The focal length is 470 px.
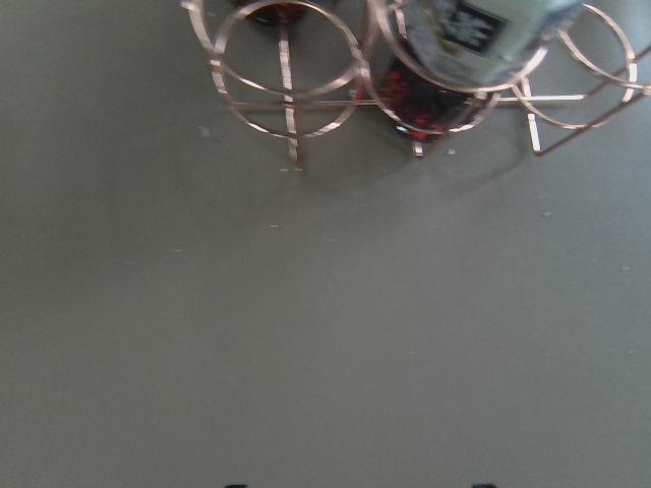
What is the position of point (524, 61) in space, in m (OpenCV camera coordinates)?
(0.097, -0.090, 0.230)

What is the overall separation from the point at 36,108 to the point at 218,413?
231 mm

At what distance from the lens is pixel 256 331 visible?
0.306 meters

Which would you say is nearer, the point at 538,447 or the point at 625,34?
the point at 538,447

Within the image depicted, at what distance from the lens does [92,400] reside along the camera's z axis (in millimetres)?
291

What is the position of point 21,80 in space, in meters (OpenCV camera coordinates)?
(-0.199, -0.109, 0.308)

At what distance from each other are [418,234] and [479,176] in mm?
62

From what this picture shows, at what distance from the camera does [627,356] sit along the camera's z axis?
33.3 cm

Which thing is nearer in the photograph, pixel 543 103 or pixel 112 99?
pixel 112 99

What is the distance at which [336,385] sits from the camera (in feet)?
1.011

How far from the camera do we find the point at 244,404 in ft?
0.986

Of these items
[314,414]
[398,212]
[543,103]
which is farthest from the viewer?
[543,103]

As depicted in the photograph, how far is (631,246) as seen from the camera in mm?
343

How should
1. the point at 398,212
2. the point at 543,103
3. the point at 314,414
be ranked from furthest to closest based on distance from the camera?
the point at 543,103
the point at 398,212
the point at 314,414

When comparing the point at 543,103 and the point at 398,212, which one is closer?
the point at 398,212

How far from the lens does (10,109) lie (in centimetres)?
30.5

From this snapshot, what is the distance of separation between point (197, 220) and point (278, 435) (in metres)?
0.148

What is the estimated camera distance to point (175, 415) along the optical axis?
0.295 m

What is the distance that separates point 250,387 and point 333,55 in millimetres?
236

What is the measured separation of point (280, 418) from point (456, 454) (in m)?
0.119

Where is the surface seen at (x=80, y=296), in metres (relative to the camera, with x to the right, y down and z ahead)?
(-0.154, 0.031, 0.297)

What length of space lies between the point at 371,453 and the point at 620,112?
1.013ft

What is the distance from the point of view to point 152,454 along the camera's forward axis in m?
0.291
